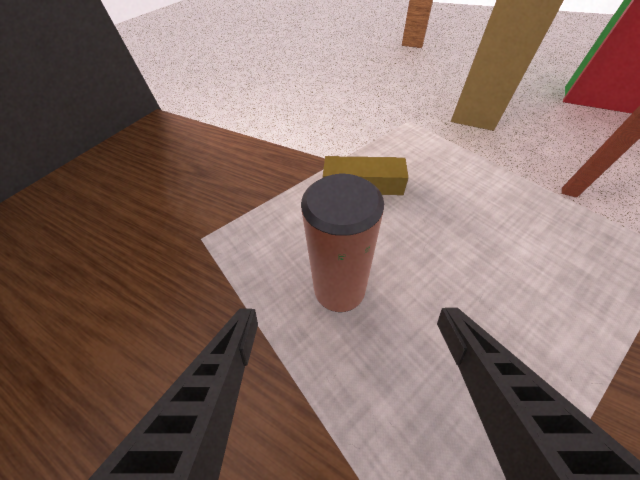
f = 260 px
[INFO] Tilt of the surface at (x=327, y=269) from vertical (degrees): 0
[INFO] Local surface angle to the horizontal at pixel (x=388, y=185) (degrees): 90
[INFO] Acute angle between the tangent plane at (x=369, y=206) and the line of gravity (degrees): 89
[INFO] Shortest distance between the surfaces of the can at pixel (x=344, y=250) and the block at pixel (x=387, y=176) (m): 0.116
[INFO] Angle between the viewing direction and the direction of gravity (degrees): 36
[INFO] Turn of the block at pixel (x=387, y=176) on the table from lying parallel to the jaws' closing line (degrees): 5
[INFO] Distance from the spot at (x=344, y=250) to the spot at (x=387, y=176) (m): 0.196
